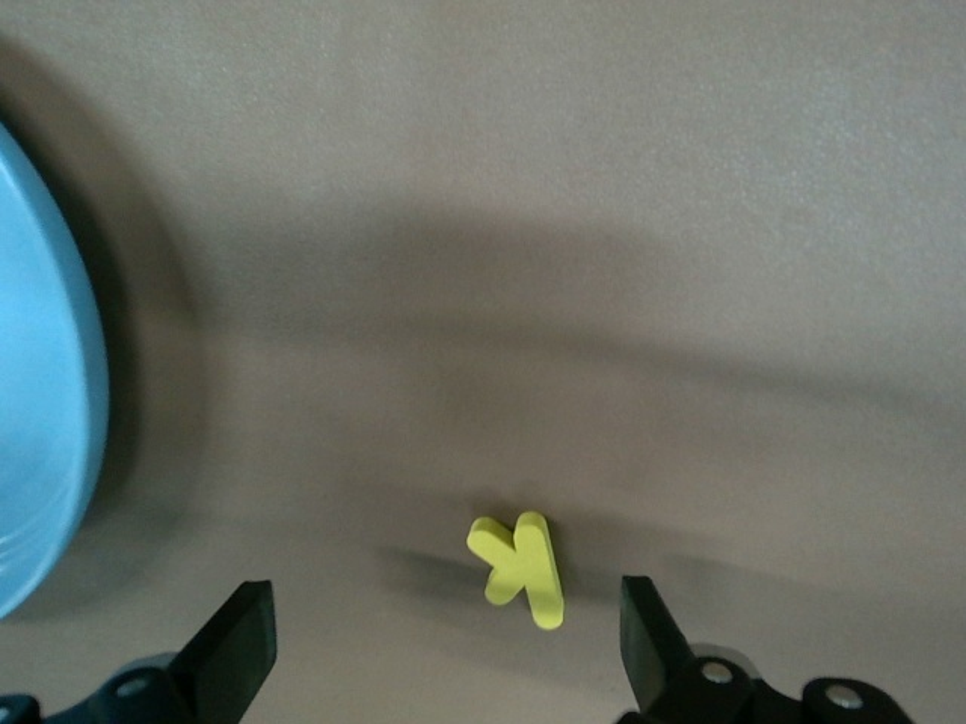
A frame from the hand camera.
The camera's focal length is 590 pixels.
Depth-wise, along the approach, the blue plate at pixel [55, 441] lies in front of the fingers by 1.5 centimetres.
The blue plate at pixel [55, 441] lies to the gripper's left.
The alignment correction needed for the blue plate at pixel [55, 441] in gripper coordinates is 12.1 centimetres left and 3.9 centimetres up.
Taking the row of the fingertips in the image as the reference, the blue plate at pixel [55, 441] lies above it.
